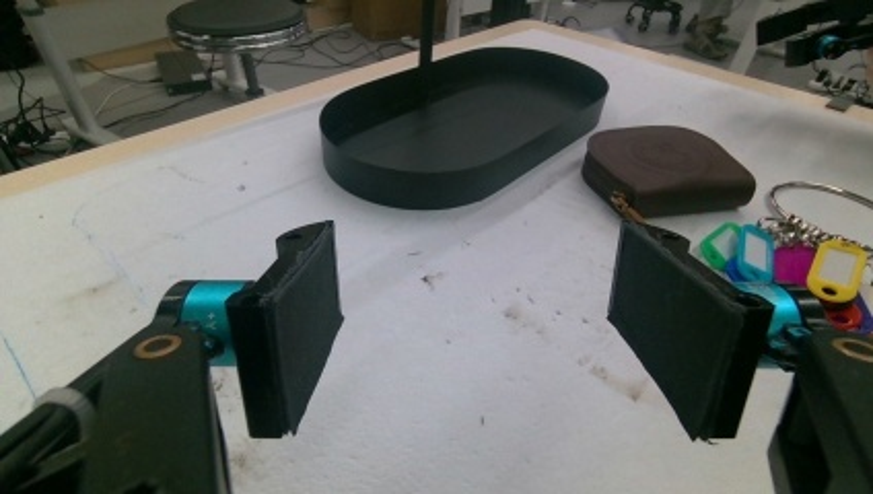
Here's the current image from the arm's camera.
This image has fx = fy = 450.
How much is the width of the brown leather pouch?
A) 112 millimeters
B) 72 millimeters
Answer:
A)
What's the distance to the brown leather pouch from the camera position?
A) 185 millimeters
B) 313 millimeters
C) 893 millimeters
D) 529 millimeters
Answer:
B)
